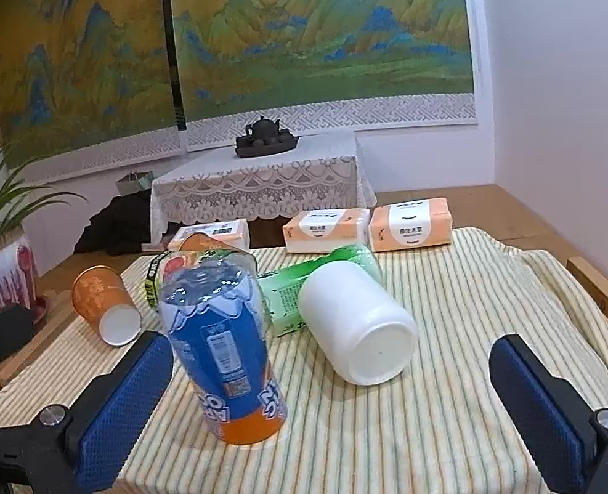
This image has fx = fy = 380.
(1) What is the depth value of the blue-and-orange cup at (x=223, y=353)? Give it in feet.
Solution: 0.7 feet
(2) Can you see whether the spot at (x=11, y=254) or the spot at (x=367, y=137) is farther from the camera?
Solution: the spot at (x=367, y=137)
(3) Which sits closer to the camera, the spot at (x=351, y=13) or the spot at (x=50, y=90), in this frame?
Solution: the spot at (x=351, y=13)
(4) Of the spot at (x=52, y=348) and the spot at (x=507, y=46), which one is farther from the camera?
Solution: the spot at (x=507, y=46)
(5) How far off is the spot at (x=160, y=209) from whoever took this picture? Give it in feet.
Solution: 4.2 feet
